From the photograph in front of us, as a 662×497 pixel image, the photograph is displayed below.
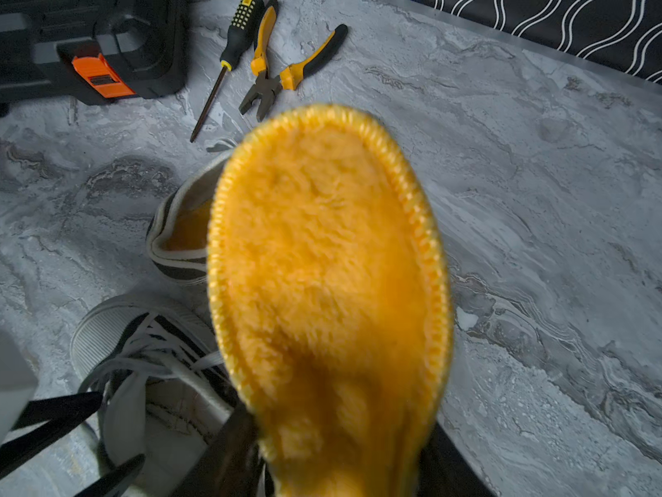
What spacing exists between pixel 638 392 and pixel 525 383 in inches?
3.93

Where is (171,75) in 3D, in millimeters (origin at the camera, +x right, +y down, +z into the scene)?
(-186, -187, 321)

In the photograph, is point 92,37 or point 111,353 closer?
point 111,353

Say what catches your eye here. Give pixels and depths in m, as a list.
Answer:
- grey marbled tabletop (570, 258): 0.282 m
- black-and-yellow screwdriver (231, 47): 0.334 m

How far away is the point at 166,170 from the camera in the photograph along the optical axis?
1.051 ft

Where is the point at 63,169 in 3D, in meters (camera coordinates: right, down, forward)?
(-0.315, -0.087, 0.326)

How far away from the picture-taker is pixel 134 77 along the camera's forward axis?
1.001ft

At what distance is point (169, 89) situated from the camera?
0.332 m

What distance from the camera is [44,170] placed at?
0.327 metres

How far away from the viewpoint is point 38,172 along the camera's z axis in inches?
12.86

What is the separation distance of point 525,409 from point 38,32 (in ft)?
1.925

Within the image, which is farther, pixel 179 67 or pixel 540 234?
pixel 179 67

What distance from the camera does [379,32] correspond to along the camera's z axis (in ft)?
1.127

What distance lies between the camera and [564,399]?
0.258m

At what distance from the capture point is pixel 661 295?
10.68 inches

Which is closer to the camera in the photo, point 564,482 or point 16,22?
point 564,482

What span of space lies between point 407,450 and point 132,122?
0.417 m

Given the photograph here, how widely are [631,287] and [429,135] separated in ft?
0.805
